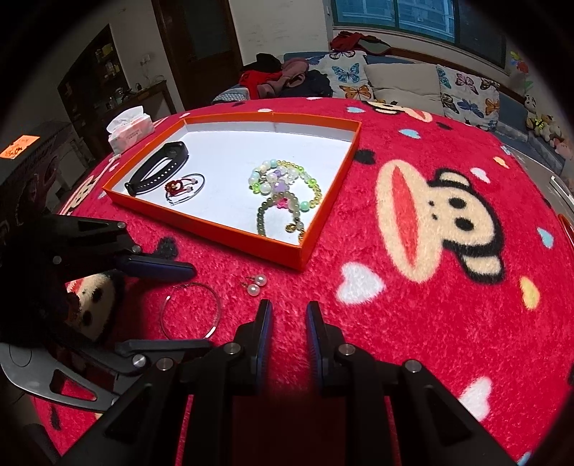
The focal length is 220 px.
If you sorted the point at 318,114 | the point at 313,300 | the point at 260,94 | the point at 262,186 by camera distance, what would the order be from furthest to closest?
the point at 260,94 > the point at 318,114 > the point at 262,186 > the point at 313,300

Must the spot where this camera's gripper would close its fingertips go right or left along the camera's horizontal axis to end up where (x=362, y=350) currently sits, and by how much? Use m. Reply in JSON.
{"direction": "right", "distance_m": 0.029}

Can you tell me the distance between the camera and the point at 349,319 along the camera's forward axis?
0.127m

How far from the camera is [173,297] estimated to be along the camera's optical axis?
149mm

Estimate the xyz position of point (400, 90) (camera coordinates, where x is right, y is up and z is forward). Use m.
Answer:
(0.818, 1.137, 1.138)

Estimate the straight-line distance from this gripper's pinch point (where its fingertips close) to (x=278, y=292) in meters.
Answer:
0.018

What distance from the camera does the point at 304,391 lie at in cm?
10.4

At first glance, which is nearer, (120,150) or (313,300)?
(313,300)

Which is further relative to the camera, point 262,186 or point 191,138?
point 191,138

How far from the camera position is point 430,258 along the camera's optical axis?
14.1 centimetres

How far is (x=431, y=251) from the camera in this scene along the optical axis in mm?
144

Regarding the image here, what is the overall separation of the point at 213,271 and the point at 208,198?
87 millimetres

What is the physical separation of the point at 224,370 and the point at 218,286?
0.091 m

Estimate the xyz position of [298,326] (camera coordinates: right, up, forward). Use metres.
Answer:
(0.006, -0.048, 0.129)

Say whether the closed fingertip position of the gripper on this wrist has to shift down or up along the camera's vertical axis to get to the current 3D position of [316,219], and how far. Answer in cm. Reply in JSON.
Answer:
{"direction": "up", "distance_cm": 5.4}

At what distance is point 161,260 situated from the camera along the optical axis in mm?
139

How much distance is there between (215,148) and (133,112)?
1.291ft

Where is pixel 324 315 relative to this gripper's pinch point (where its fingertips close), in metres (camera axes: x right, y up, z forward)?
(0.021, -0.006, 0.002)

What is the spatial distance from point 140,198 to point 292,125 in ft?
0.723

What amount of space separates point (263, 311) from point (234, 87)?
1574mm

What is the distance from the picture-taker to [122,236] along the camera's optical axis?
0.134 m

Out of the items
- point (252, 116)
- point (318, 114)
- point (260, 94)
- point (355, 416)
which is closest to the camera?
point (355, 416)

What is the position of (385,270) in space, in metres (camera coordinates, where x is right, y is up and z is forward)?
(0.068, -0.016, 0.142)

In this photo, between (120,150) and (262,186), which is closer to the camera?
(262,186)

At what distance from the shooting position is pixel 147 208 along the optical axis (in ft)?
0.613

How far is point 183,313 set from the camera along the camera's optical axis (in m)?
0.142

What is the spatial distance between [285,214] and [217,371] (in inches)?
5.46
